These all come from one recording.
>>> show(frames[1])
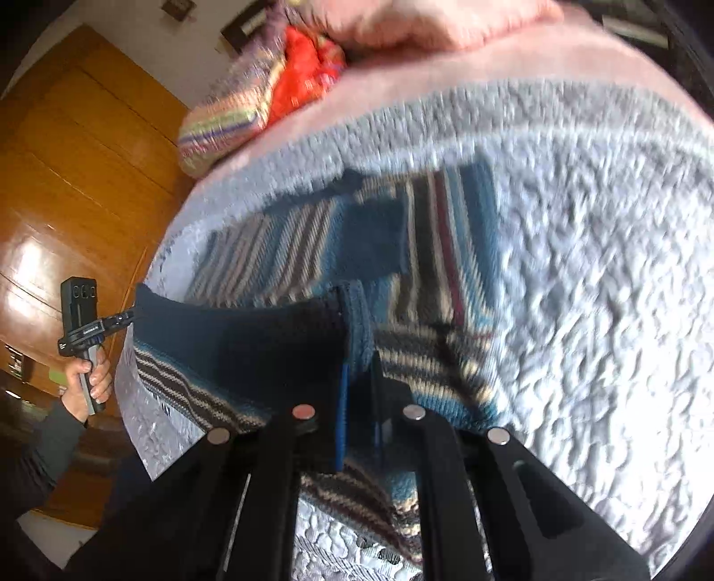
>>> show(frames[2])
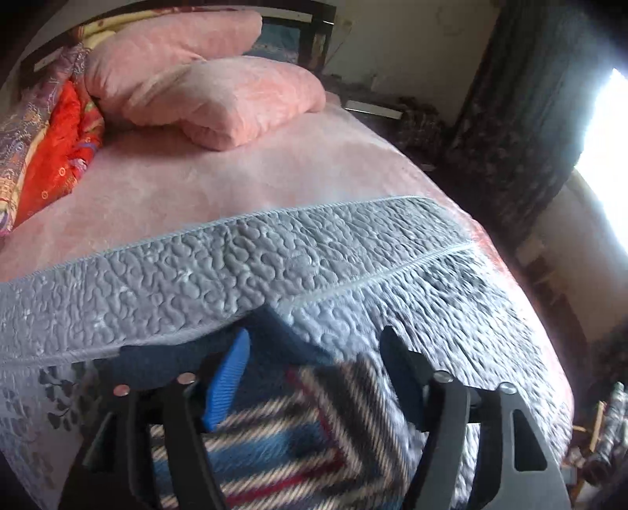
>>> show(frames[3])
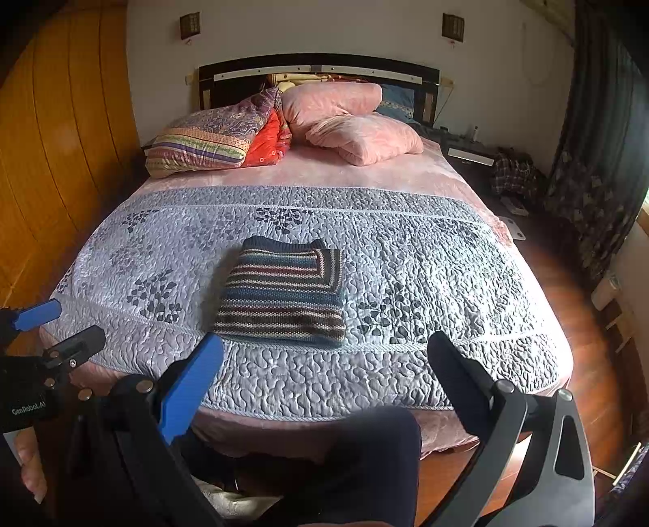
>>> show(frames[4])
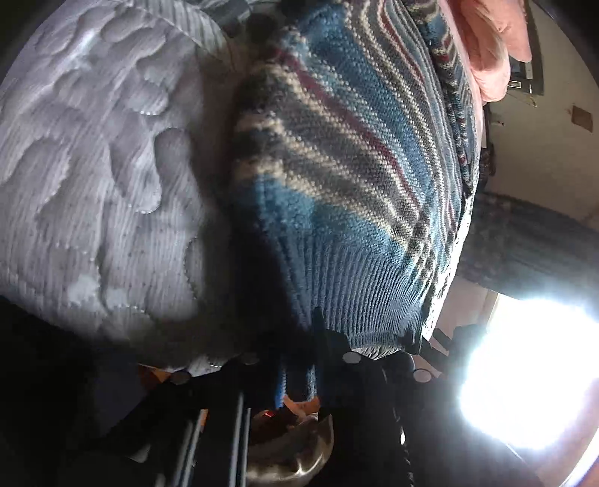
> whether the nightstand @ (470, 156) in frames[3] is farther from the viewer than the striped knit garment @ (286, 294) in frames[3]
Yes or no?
yes
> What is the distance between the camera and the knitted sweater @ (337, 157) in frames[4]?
I'd estimate 5.1 inches.
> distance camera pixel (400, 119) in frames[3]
Pixel (400, 119) in frames[3] sits about 55.3 inches away.
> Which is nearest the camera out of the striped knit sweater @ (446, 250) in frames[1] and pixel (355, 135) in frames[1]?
The nearer one is the striped knit sweater @ (446, 250) in frames[1].
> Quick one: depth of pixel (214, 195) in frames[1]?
Its depth is about 21.8 inches.
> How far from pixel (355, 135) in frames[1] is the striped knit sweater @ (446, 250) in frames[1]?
It comes to 10.3 inches.
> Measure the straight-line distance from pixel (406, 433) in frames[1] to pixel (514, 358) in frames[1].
Approximately 4.4 inches.
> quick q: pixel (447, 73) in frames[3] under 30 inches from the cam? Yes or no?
no
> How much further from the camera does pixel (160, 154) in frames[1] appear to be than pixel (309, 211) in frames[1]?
It's 44.0 inches farther away.
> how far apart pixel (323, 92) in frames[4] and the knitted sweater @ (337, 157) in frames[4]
I'd say 1.7 inches.
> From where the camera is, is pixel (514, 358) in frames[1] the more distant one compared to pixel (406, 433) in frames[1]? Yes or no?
yes
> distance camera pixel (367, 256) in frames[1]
Close to 8.9 inches.
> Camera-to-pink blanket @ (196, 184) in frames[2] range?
About 14.4 inches.
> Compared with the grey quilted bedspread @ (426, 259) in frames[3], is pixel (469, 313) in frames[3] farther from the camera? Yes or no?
no
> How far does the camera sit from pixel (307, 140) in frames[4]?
I'd estimate 4.4 inches.
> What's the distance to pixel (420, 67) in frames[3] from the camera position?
Roughly 51.5 inches from the viewpoint.
